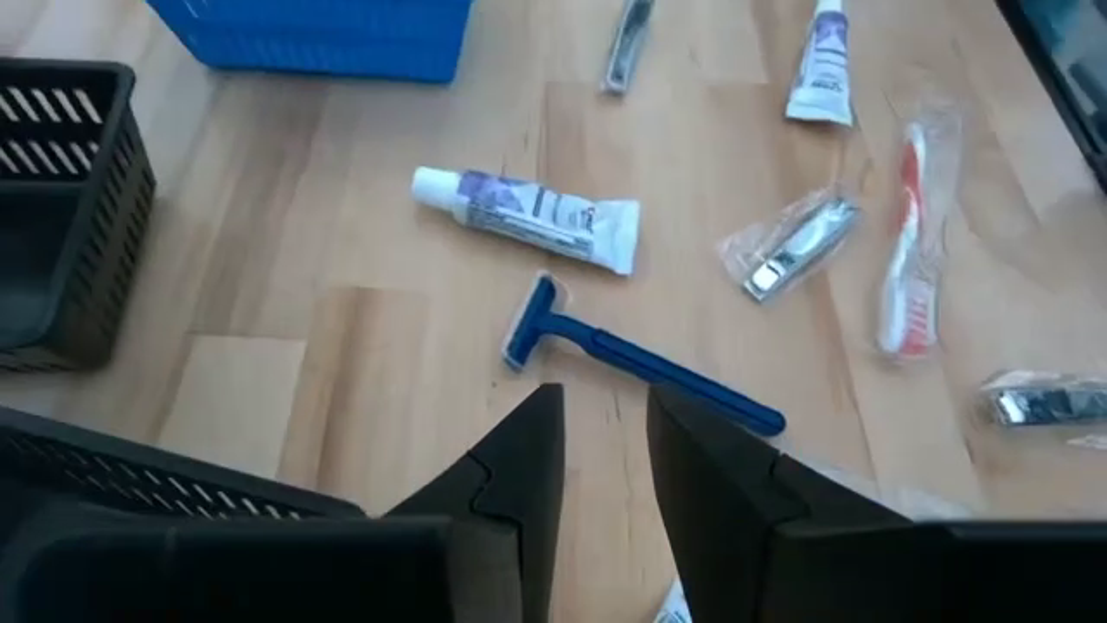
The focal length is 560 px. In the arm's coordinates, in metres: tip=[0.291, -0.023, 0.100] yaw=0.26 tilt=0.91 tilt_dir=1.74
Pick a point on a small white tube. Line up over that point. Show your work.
Small white tube: pixel (578, 227)
Going straight down, the gripper lands at: (550, 528)
Offset right in the image ≈ 0.009 m
Offset up in the image ≈ 0.122 m
Image right, in the arm's axes = (cos(yaw), sin(yaw)) = (cos(0.26), sin(0.26)) = (0.966, 0.257)
Image up, in the arm's axes = (-sin(yaw), cos(yaw)) = (-0.257, 0.966)
Move = offset right × image right + offset up × image up = 0.009 × (0.966, 0.257) + 0.122 × (-0.257, 0.966) = (-0.023, 0.120) m
Target = tip + move = (0.291, -0.023) + (-0.023, 0.120) = (0.268, 0.097) m
Distance to move = √((-0.023)² + 0.120²) = 0.122 m
Already lined up (within 0.02 m)? 0.122 ≥ 0.02, so no
